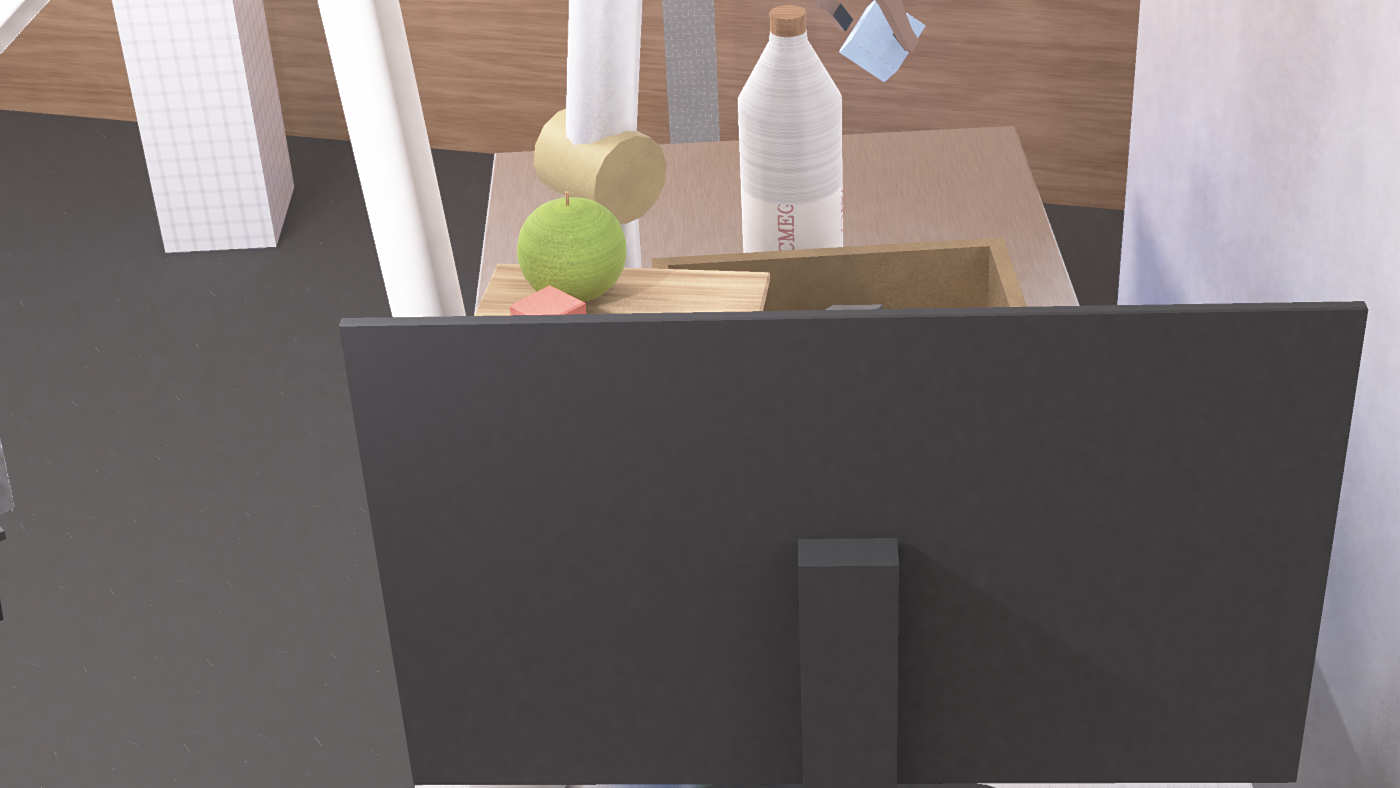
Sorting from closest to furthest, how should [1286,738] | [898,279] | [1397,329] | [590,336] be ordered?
[590,336]
[1286,738]
[1397,329]
[898,279]

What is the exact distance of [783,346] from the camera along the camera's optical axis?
1.082 m

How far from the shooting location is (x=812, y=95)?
170.9 cm

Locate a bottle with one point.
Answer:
(790, 144)

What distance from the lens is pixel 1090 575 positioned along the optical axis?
1.155 meters

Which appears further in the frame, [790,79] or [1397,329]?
[790,79]

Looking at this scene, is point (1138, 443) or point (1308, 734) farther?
point (1308, 734)

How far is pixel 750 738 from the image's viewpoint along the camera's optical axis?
1.233 m

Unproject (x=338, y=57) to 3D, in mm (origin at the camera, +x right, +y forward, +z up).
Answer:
(-190, 1082, 177)

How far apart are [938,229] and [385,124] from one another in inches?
39.67

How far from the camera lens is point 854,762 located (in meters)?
1.204

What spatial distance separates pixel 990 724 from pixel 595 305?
0.417m

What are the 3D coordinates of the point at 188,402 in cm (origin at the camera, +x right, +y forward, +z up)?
(-87.1, 350.9, -1.4)

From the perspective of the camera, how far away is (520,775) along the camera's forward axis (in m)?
1.257

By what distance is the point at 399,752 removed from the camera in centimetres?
275.3

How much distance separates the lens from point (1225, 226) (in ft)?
6.080

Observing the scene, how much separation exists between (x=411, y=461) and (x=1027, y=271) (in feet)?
3.121

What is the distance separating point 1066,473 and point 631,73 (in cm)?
72.4
